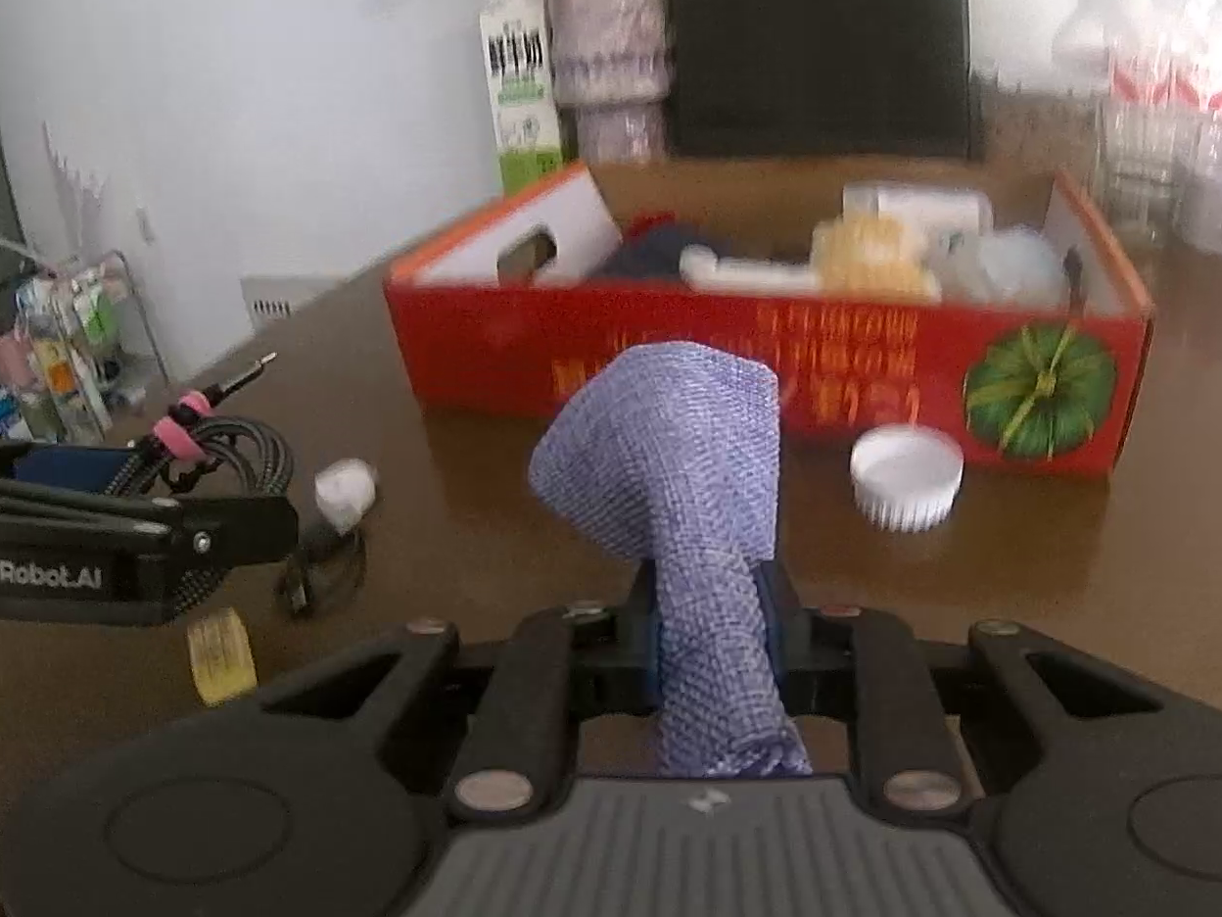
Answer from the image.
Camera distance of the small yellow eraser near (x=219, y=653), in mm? roughly 194 mm
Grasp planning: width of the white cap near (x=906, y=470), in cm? roughly 4.1 cm
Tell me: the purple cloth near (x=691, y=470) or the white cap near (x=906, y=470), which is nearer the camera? the purple cloth
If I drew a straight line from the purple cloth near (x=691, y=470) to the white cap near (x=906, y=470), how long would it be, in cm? roughly 13.8 cm
